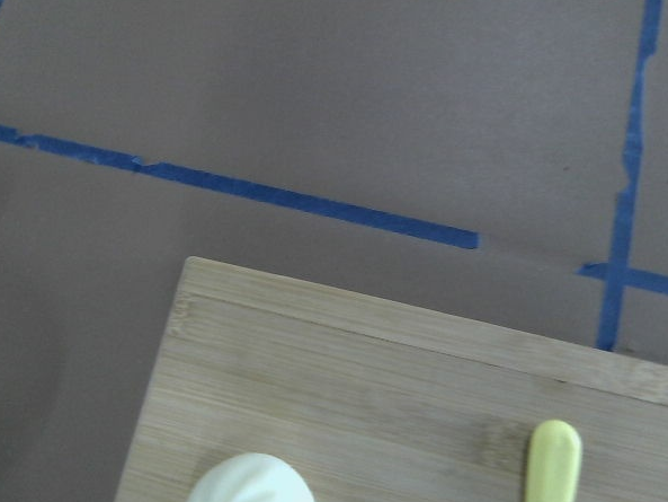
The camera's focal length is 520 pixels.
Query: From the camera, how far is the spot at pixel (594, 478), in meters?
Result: 0.238 m
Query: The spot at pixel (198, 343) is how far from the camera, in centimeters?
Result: 26.2 cm
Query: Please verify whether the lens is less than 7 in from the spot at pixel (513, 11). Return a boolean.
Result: false
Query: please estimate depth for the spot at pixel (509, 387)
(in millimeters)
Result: 249 mm
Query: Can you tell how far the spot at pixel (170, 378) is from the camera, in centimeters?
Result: 25.9 cm
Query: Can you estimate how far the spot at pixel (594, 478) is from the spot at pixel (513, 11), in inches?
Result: 10.1 in
